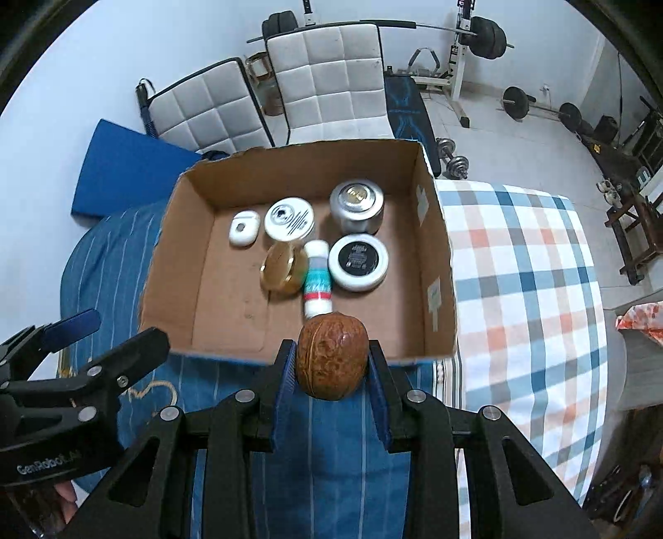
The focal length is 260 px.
How far back from the lens is pixel <538, 281>? (in inches)

11.4

How far back from the lens is pixel <179, 297>? (in inches)

12.3

How far back from the lens is pixel <164, 270>? (in inches)

11.2

